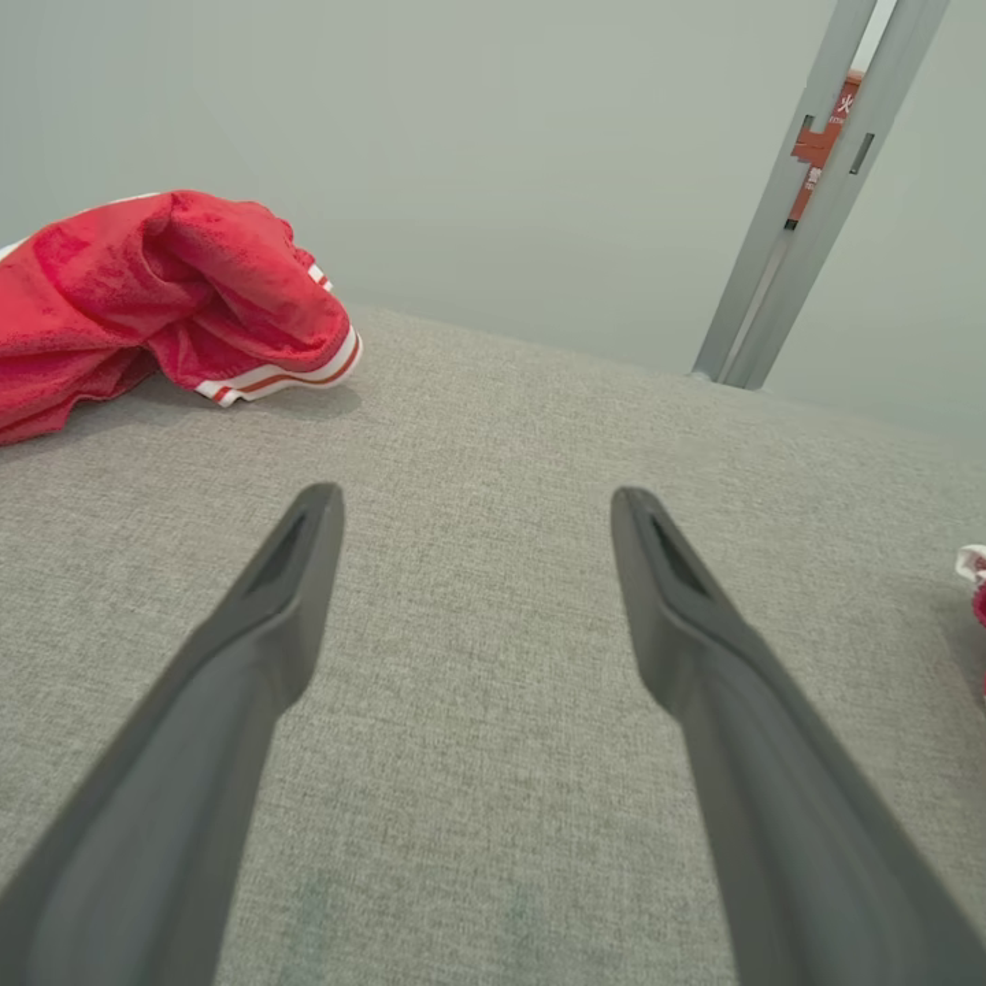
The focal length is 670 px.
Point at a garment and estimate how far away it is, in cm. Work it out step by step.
Pixel: (166, 282)
Edge pixels: (49, 225), (81, 398)
Span in pixels = √((81 − 49)² + (398 − 225)²) = 176 px
True span ≈ 6.9 cm
Depth = focal length × true span ÷ span in pixels = 670 × 6.9 ÷ 176 = 26.3 cm
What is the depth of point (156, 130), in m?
0.672
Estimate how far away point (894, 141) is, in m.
0.577
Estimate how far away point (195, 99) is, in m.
0.650
